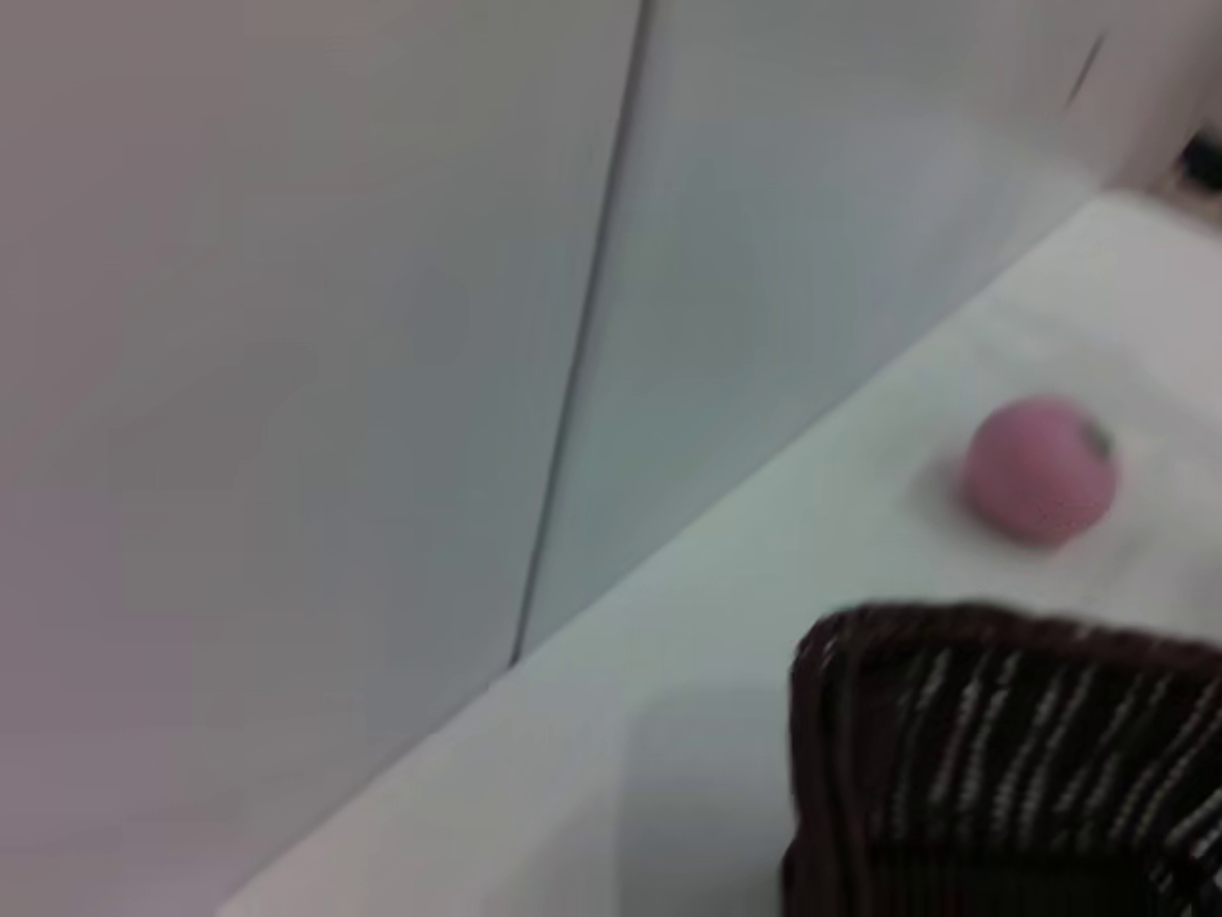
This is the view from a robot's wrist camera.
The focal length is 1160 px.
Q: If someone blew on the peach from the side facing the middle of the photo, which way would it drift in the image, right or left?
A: Right.
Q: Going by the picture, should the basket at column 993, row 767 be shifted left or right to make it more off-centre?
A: Right.
